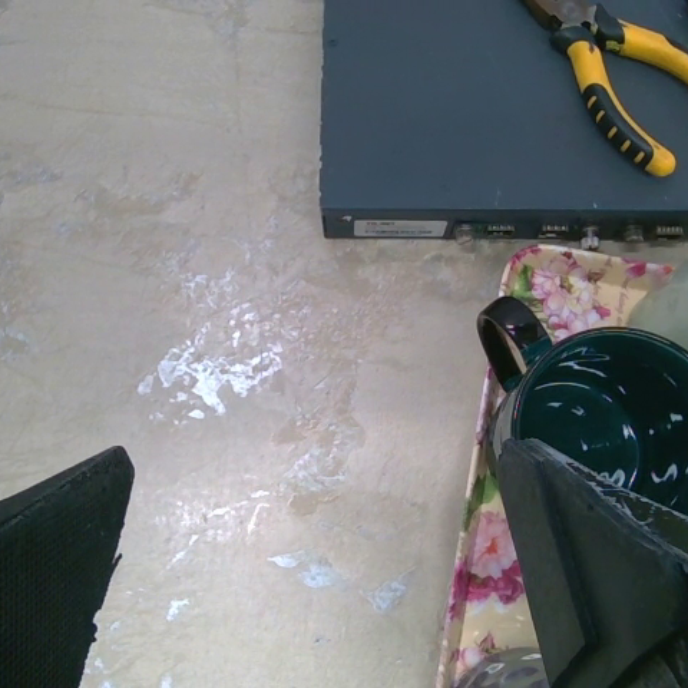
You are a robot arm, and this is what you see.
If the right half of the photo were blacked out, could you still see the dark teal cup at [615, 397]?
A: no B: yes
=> A
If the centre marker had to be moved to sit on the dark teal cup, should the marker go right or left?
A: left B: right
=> B
